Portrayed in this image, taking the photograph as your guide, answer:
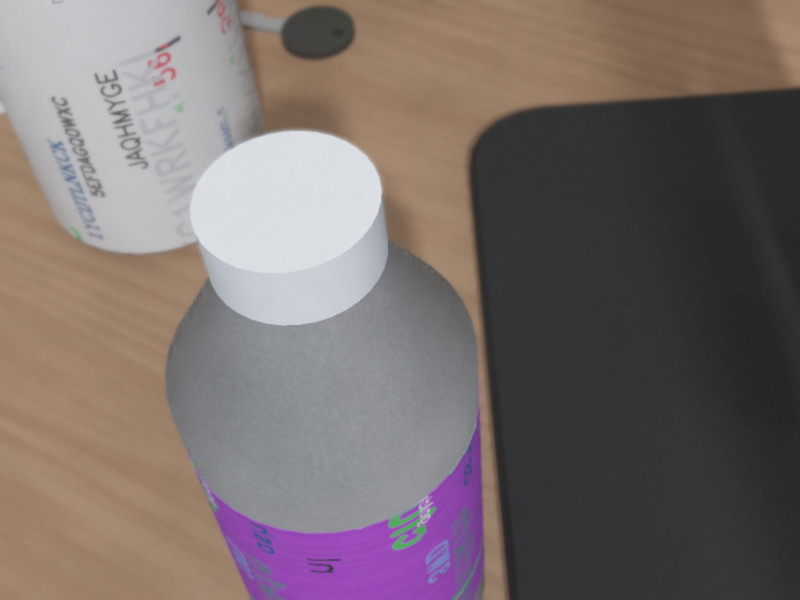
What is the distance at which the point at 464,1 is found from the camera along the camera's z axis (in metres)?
0.426

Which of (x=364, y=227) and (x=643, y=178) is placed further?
(x=643, y=178)

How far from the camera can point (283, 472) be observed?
0.192 m

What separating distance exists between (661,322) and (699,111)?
0.285 ft

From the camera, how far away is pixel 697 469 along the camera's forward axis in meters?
0.289

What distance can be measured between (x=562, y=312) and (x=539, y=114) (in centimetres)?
8.1

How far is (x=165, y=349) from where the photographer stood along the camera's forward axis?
1.104 feet

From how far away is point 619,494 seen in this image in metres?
0.286

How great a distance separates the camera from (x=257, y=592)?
0.801 feet

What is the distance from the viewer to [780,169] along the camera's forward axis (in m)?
0.349

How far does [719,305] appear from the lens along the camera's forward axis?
12.57 inches

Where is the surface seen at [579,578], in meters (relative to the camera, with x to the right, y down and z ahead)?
(0.043, 0.067, 0.273)

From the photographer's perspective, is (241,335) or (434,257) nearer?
(241,335)

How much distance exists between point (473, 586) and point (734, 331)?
0.354ft

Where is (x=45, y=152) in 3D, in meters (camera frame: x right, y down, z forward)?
(-0.102, -0.042, 0.326)

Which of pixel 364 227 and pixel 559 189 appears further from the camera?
pixel 559 189
